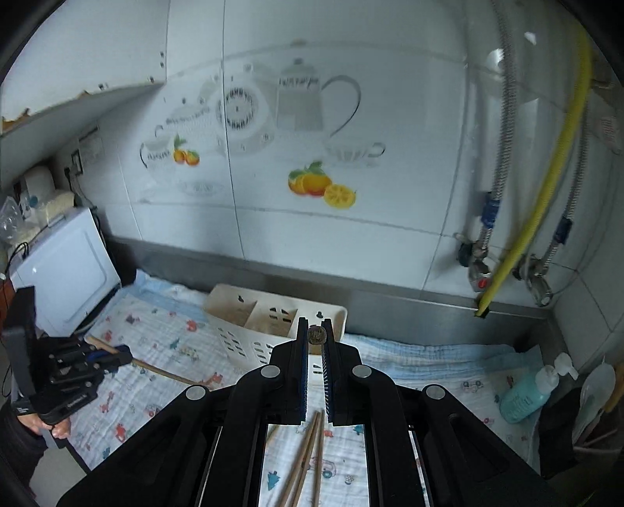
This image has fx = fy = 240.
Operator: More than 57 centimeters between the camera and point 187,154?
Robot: no
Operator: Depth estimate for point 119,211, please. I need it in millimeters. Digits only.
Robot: 490
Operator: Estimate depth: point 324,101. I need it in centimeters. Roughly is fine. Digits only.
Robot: 25
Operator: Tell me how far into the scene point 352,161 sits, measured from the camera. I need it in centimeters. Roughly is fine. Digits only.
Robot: 29
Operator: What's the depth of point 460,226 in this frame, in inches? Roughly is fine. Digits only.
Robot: 12
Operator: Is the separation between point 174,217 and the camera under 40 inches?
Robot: yes
